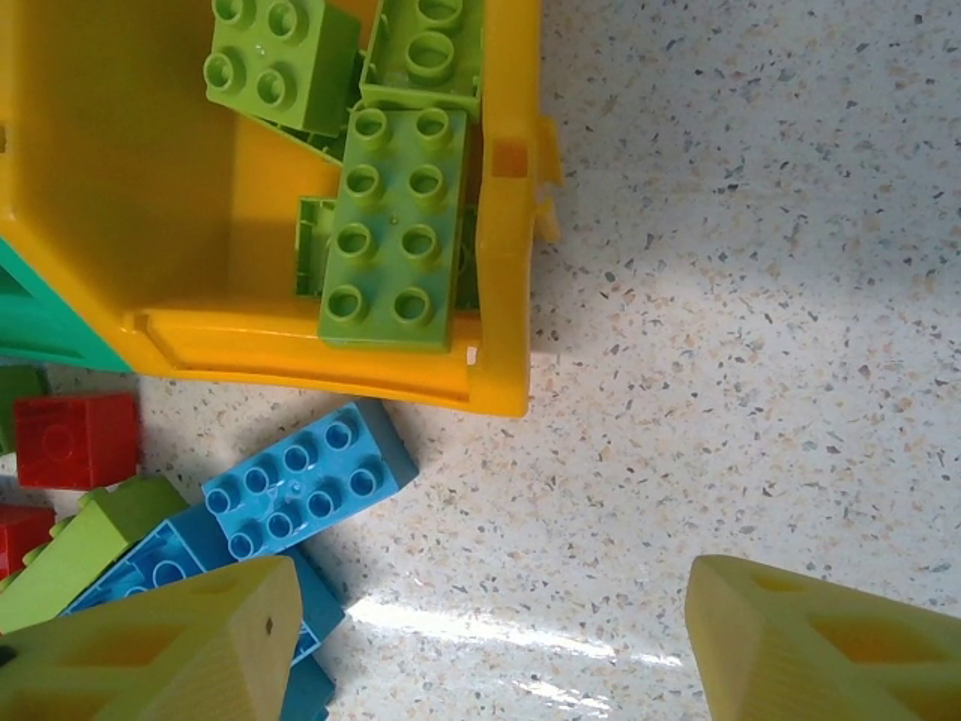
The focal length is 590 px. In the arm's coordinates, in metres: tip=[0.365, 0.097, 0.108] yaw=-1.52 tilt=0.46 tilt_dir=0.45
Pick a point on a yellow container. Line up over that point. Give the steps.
Yellow container: at (147, 202)
Where the gripper would land: (547, 462)
Gap right in the image: about -0.108 m
Gap up in the image: about 0.080 m
Image right, in the arm's axes = (cos(yaw), sin(yaw)) = (cos(-1.52), sin(-1.52)) = (0.051, -0.999)
Image up, in the arm's axes = (-sin(yaw), cos(yaw)) = (0.999, 0.051)
Move = gap right * image right + gap up * image up = -0.108 * (0.051, -0.999) + 0.080 * (0.999, 0.051) = (0.074, 0.112) m
Goal = tip + move = (0.365, 0.097) + (0.074, 0.112) = (0.439, 0.209) m
Length of the move = sqrt(0.074^2 + 0.112^2) = 0.134 m
Already lined up (within 0.02 m)? 0.134 >= 0.02, so no
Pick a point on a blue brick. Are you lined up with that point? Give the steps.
Blue brick: at (341, 464)
Where the gripper would land: (547, 462)
Gap right in the image: about -0.062 m
Gap up in the image: about 0.001 m
Image right, in the arm's axes = (cos(yaw), sin(yaw)) = (cos(-1.52), sin(-1.52)) = (0.051, -0.999)
Image up, in the arm's axes = (-sin(yaw), cos(yaw)) = (0.999, 0.051)
Move = gap right * image right + gap up * image up = -0.062 * (0.051, -0.999) + 0.001 * (0.999, 0.051) = (-0.002, 0.062) m
Goal = tip + move = (0.365, 0.097) + (-0.002, 0.062) = (0.363, 0.159) m
Length of the move = sqrt((-0.002)^2 + 0.062^2) = 0.062 m
Lined up (within 0.02 m)? 0.062 >= 0.02, so no
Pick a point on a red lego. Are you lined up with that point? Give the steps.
Red lego: at (78, 442)
Where the gripper would land: (547, 462)
Gap right in the image: about -0.158 m
Gap up in the image: about 0.006 m
Image right, in the arm's axes = (cos(yaw), sin(yaw)) = (cos(-1.52), sin(-1.52)) = (0.051, -0.999)
Image up, in the arm's axes = (-sin(yaw), cos(yaw)) = (0.999, 0.051)
Move = gap right * image right + gap up * image up = -0.158 * (0.051, -0.999) + 0.006 * (0.999, 0.051) = (-0.002, 0.158) m
Goal = tip + move = (0.365, 0.097) + (-0.002, 0.158) = (0.363, 0.255) m
Length of the move = sqrt((-0.002)^2 + 0.158^2) = 0.158 m
Lined up (within 0.02 m)? 0.158 >= 0.02, so no
